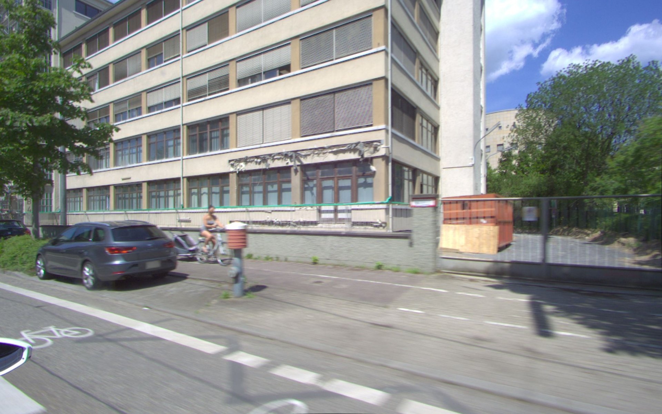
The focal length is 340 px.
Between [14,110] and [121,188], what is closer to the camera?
[14,110]

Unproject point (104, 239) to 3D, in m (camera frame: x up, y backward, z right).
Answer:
(-0.53, -7.24, -4.86)

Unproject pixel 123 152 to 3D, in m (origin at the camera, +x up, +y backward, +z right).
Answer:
(5.81, -33.66, -20.64)

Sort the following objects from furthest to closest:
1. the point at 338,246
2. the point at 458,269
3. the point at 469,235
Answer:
the point at 469,235, the point at 338,246, the point at 458,269

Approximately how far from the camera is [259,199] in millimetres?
24415

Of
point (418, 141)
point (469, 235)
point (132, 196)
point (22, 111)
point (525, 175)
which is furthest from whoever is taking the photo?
point (525, 175)

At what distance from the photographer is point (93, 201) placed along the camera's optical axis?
37.2 meters

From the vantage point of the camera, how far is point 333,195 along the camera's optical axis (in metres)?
21.1

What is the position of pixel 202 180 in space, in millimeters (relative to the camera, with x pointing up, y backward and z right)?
(2593, -27690, -10574)

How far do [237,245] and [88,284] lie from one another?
3.76 m

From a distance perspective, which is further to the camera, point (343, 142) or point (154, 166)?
point (154, 166)

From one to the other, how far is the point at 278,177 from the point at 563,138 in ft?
75.5

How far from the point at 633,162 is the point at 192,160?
1150 inches

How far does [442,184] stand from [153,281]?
81.5 ft

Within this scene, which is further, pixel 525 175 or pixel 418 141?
pixel 525 175

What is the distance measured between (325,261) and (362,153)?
34.5 feet

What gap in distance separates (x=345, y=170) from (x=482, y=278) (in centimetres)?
1345

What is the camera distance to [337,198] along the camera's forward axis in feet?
67.4

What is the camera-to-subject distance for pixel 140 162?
1251 inches

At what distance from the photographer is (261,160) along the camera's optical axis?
76.7 feet

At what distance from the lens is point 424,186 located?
29.4 metres

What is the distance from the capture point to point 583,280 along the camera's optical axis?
23.2 feet

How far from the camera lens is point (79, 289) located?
24.6 feet
